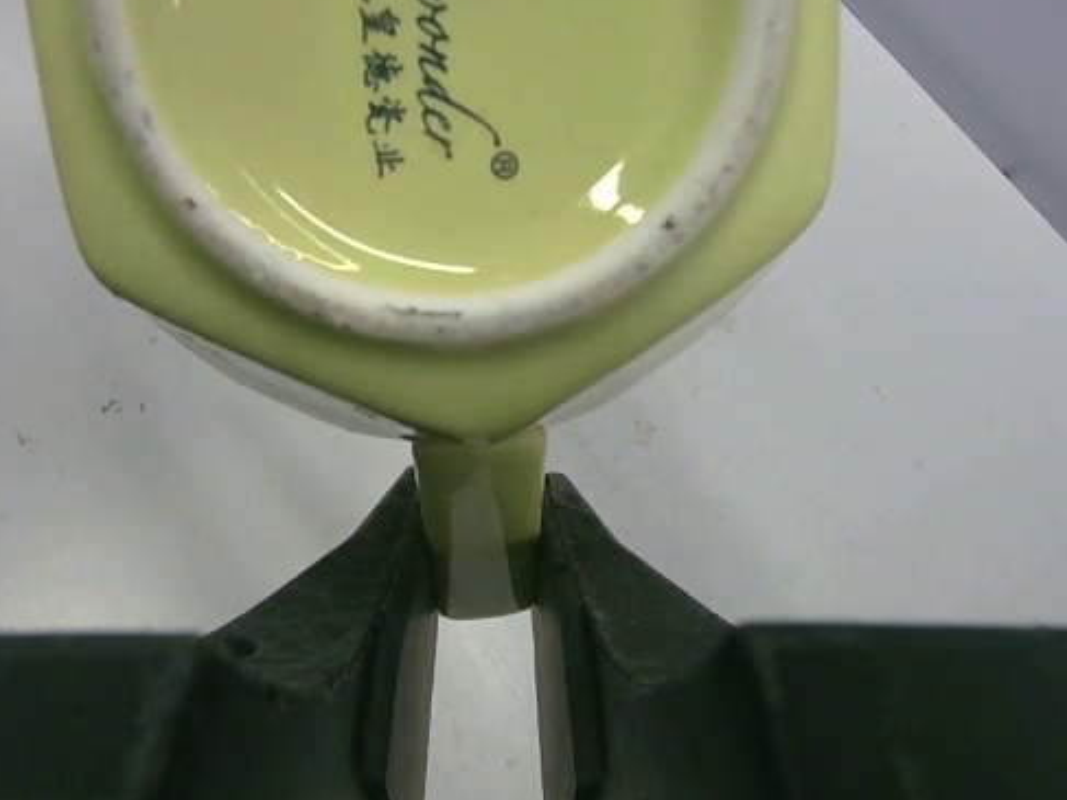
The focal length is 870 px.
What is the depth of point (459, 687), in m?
0.41
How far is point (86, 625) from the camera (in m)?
0.40
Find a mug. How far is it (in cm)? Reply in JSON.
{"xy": [437, 139], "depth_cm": 8.3}
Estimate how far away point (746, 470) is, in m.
0.48
